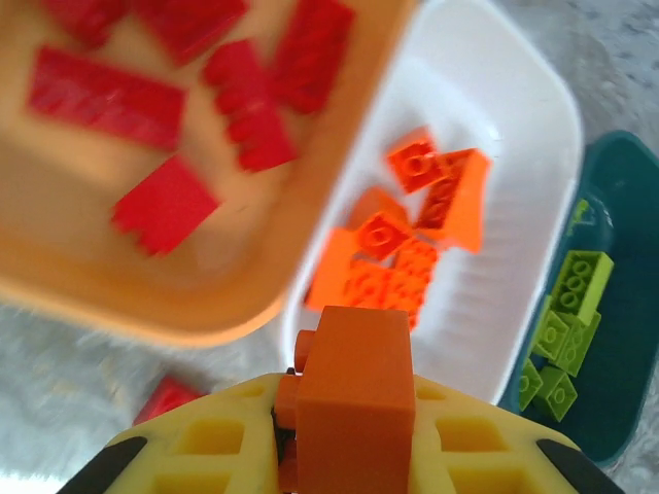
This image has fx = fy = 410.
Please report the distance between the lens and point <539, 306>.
26.4 cm
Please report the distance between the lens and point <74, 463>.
20.6 cm
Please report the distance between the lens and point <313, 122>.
23.9 cm
